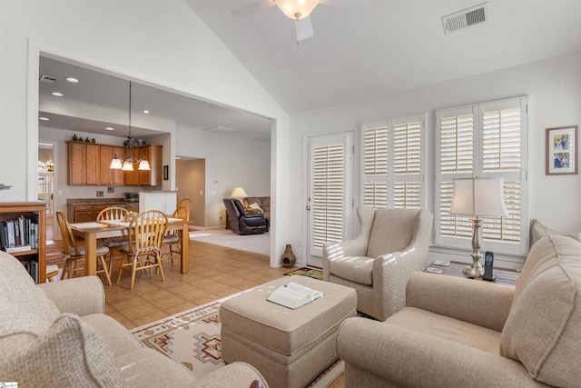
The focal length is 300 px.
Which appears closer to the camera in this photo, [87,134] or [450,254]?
[450,254]

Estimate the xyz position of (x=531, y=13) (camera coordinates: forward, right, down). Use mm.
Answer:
(2564, 2075, -1556)

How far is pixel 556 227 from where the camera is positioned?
9.30 feet

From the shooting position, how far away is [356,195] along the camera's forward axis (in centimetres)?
423

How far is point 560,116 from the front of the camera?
9.27 ft

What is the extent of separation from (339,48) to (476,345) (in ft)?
10.4

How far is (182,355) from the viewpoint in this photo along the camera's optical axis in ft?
7.14

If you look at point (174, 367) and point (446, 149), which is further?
point (446, 149)

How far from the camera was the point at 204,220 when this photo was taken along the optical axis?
9.00 metres

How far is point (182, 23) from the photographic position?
11.4ft

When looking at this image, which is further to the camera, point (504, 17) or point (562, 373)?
point (504, 17)

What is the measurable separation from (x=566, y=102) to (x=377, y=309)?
2.63m

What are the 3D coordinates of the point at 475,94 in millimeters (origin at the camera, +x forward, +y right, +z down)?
(3268, 2027, -1096)

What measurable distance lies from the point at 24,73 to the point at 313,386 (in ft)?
10.1

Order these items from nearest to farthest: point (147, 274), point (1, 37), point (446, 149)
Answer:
1. point (1, 37)
2. point (446, 149)
3. point (147, 274)

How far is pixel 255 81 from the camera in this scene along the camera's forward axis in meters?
4.36

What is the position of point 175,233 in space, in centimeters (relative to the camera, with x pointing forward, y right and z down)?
(488, -188, 64)

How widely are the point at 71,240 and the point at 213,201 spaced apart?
5701 millimetres

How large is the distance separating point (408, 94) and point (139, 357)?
378 centimetres

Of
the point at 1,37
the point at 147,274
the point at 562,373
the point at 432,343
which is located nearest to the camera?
the point at 562,373

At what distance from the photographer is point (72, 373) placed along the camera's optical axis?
0.55 m

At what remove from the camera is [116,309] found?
3.01 m

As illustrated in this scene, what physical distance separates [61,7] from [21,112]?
99 cm
